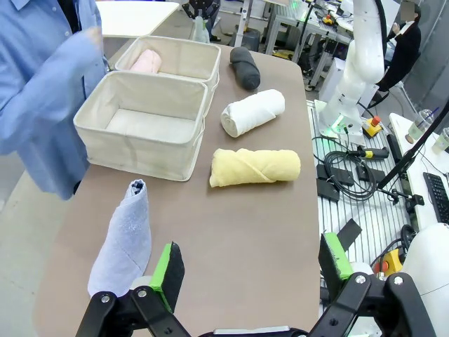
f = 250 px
**how wide the white roll near [252, 113] is? Reply in plain English.**
Just about 9 centimetres.

**The lavender-blue cone and the yellow roll near [254, 168]: which one is nearer to the camera? Reply in plain English.**
The lavender-blue cone is nearer the lens.

